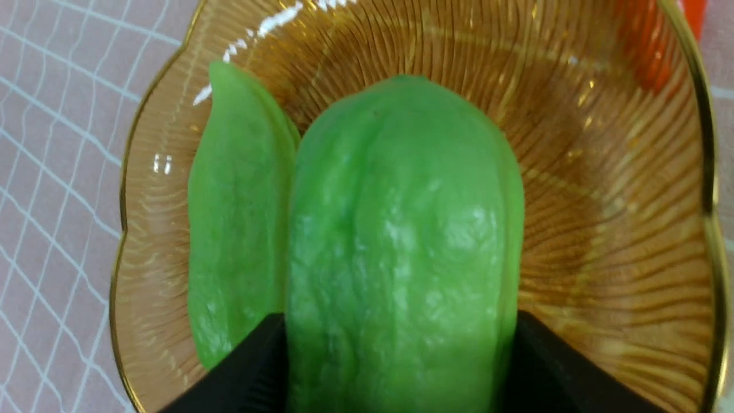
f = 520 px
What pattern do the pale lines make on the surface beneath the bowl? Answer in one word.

Grid

how far away is the point at (415, 98) from the camera in this shot

The scene depth at the point at (415, 98) is 9.0 cm.

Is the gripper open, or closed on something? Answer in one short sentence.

The gripper is closed around a plump green object.

Guess how far the stubby light-green ridged toy gourd located at (401, 241) is from the lens.

From the look of it, the stubby light-green ridged toy gourd located at (401, 241) is 8.1 cm from the camera.

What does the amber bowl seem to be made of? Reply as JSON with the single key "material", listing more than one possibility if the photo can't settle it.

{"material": "glass or clear plastic"}

how far is it the point at (494, 328) to the stubby light-green ridged toy gourd located at (401, 241)

Measured point to point, the point at (494, 328) and the stubby light-green ridged toy gourd located at (401, 241) are 2.3 cm apart.

